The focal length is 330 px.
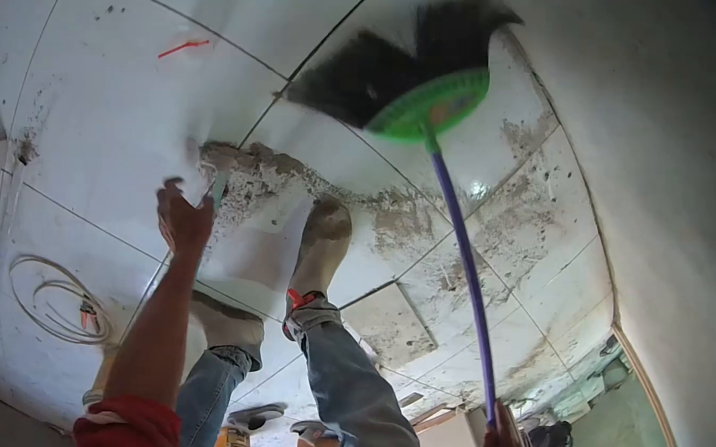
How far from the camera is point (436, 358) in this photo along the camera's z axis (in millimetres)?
1099

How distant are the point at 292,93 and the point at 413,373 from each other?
104.4cm

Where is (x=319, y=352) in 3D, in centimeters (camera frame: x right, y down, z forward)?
(-5.9, 20.9, 50.1)

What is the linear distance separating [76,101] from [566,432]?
126.33 inches

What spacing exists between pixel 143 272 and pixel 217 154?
399mm

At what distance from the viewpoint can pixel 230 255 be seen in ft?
2.300

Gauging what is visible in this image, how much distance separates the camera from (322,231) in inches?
25.60

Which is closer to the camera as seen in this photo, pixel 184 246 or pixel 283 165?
pixel 184 246

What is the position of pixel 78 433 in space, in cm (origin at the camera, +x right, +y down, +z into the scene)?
(-23.1, 17.5, 15.6)

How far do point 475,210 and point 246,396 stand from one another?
1.019 m

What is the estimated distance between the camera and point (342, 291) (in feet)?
2.689

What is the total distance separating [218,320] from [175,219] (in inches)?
15.31

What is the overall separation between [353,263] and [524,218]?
1.608 feet

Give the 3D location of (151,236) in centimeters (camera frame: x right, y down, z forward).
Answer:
(-45.8, 1.8, 62.8)

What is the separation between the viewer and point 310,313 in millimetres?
586

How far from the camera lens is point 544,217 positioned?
2.756 feet

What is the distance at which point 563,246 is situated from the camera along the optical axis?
932mm

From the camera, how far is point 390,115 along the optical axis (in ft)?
1.666

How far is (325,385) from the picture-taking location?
464 millimetres
